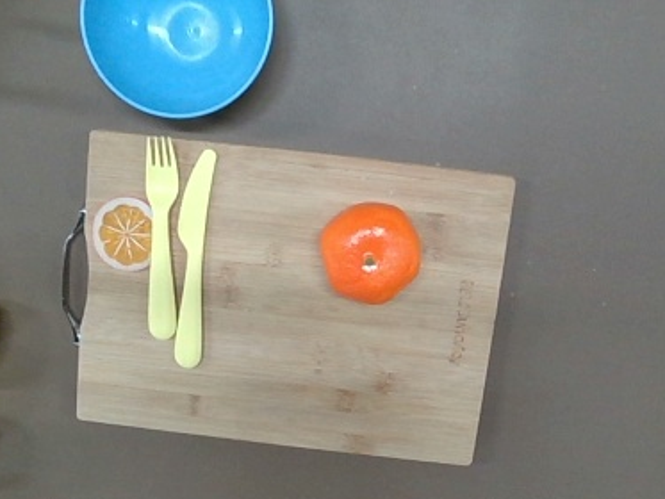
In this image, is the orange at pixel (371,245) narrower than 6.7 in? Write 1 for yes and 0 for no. 1
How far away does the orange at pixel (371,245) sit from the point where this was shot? Approximately 47.9 cm.
